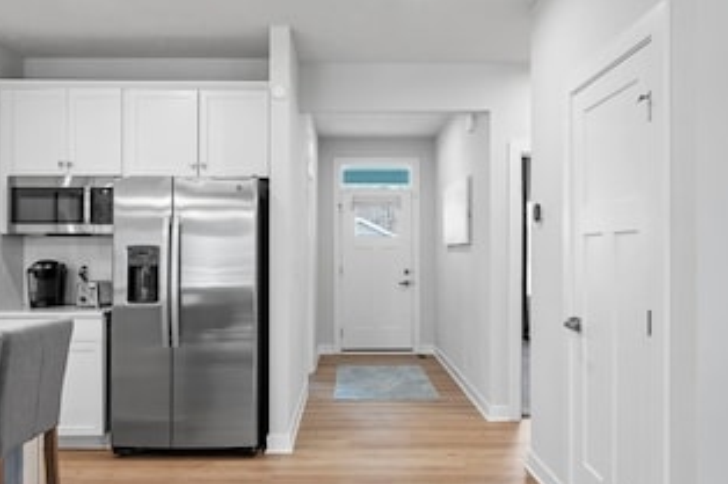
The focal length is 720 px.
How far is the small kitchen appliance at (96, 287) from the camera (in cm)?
501.2
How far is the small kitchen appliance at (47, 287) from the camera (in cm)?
485.9
